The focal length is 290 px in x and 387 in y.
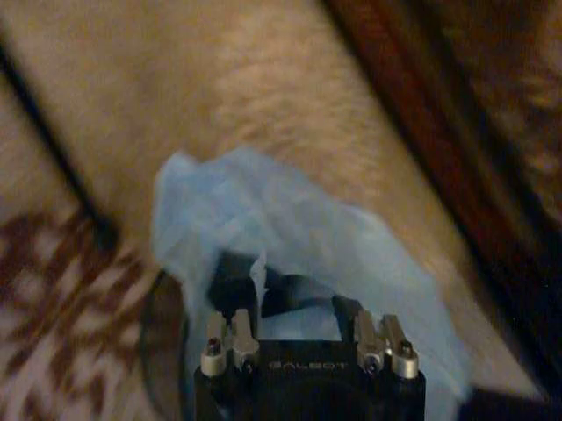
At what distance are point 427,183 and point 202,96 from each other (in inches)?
24.99

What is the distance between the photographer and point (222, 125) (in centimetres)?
53.0

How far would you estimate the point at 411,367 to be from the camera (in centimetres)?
12.5

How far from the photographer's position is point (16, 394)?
0.334m

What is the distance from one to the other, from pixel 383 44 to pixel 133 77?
50.7cm

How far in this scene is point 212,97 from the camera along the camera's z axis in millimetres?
530

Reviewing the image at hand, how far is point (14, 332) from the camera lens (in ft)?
1.120

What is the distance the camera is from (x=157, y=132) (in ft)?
1.535

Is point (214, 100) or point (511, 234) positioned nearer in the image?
point (214, 100)

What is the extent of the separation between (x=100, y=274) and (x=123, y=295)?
0.121ft

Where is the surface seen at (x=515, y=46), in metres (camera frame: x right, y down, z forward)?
(0.358, -0.196, 0.442)

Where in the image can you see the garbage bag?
(290, 237)

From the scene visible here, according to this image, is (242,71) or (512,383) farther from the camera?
(512,383)

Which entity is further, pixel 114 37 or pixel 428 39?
pixel 428 39

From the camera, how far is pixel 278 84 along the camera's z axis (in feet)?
2.012

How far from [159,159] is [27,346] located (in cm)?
24.6

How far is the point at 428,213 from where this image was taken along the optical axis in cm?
79.9

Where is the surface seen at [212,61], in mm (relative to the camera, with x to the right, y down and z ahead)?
(-138, -217, 541)
